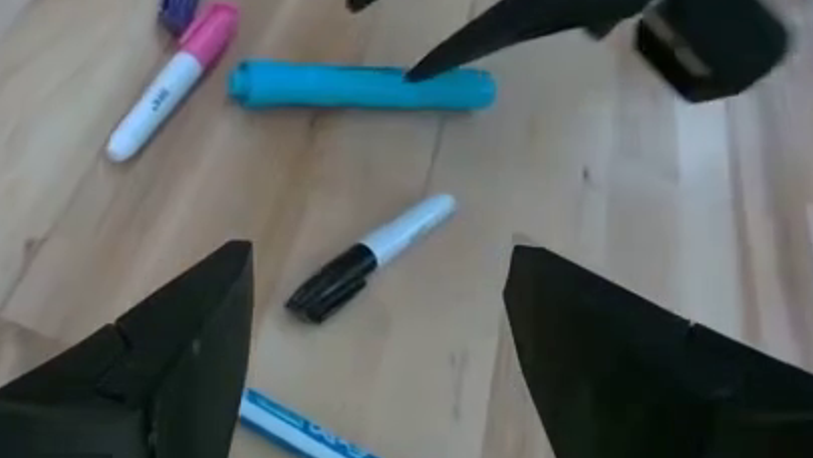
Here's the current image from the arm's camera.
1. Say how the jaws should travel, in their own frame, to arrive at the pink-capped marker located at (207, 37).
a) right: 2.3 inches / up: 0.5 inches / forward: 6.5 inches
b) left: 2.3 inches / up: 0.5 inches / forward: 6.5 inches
b) left: 2.3 inches / up: 0.5 inches / forward: 6.5 inches
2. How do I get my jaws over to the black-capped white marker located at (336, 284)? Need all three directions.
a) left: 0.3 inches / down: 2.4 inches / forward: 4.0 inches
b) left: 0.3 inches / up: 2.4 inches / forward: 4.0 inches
a) left: 0.3 inches / down: 2.4 inches / forward: 4.0 inches
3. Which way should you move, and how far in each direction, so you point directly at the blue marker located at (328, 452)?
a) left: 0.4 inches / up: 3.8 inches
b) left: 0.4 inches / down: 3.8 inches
b) left: 0.4 inches / down: 3.8 inches
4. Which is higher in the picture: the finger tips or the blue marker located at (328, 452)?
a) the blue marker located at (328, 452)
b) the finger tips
b) the finger tips
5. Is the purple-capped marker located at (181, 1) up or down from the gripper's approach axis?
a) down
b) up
b) up
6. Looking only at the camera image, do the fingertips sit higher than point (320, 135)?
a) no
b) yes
a) no
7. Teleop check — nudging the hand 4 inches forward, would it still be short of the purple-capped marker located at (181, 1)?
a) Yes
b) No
a) Yes
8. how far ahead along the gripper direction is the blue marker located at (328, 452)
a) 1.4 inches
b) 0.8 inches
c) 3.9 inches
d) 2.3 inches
d) 2.3 inches
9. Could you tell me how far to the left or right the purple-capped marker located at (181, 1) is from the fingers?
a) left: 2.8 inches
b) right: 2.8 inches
a) left: 2.8 inches
